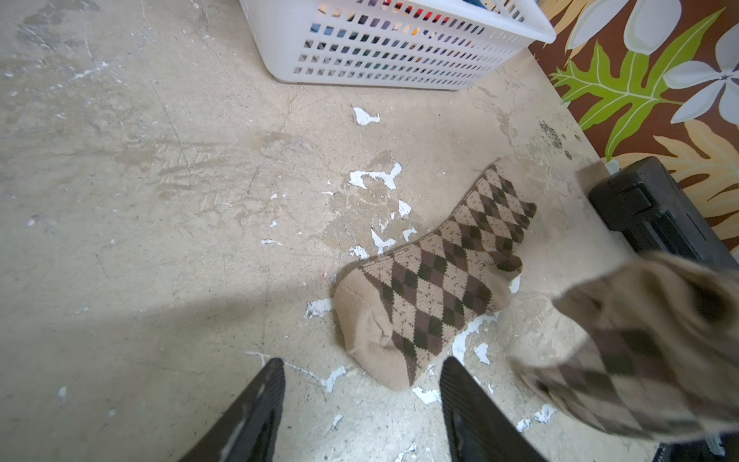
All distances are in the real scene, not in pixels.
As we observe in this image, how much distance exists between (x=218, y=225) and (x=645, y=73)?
77.9 cm

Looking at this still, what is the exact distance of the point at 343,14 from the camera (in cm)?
17.3

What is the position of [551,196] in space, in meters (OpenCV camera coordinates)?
(0.262, -0.041, 0.367)

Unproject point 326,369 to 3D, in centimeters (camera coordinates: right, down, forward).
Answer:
(-2.4, 8.0, 15.5)

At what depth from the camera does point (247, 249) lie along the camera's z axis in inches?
6.38

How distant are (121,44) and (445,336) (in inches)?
11.76

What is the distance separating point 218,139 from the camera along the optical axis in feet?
0.60

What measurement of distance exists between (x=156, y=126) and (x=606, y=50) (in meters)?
0.81

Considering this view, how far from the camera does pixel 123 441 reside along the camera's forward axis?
4.35 inches

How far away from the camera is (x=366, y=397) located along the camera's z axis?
15.9cm

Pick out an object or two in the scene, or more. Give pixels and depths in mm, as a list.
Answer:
- worn beige tabletop (159, 200): 152 mm

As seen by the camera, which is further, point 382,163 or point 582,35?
point 582,35

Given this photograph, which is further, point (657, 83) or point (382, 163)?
point (657, 83)

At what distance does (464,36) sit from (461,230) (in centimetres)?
16.9

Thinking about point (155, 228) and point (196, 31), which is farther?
point (196, 31)

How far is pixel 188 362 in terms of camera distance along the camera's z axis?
129 millimetres

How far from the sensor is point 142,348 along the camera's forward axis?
0.407 ft

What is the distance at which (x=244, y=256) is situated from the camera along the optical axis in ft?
0.53
